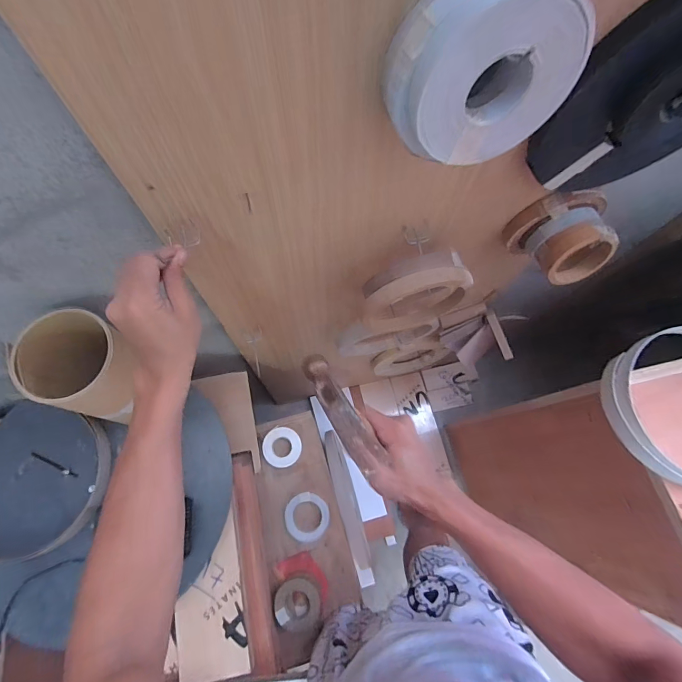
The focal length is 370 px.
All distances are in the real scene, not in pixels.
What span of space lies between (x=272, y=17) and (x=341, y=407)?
30.8cm

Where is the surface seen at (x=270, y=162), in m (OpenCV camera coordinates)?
(-0.073, -0.181, 0.367)

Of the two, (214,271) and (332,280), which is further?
(332,280)

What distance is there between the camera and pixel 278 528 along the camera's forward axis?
2.674 ft

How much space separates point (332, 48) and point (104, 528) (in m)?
0.443

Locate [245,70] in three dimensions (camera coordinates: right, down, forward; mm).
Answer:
(-76, -210, 280)

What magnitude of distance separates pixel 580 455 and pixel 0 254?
0.983 meters

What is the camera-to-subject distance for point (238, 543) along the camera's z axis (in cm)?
69.6

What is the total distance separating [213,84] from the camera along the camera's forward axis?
0.283m

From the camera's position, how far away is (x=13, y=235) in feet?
1.261

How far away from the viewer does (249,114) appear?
31.4cm

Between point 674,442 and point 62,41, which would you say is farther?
point 674,442

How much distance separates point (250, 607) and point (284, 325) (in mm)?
539

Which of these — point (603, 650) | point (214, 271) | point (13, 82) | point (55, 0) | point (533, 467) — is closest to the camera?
point (55, 0)

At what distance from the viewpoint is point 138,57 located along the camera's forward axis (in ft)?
0.827

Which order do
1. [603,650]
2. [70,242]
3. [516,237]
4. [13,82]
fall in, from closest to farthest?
[13,82], [603,650], [70,242], [516,237]

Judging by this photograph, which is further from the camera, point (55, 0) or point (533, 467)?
point (533, 467)

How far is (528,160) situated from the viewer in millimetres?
454

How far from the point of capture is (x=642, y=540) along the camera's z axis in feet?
2.099

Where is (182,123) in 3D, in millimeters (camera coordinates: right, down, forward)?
(-137, -186, 304)

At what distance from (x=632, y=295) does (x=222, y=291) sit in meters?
1.026

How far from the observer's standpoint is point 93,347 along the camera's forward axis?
1.755ft

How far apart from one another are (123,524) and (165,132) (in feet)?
1.135
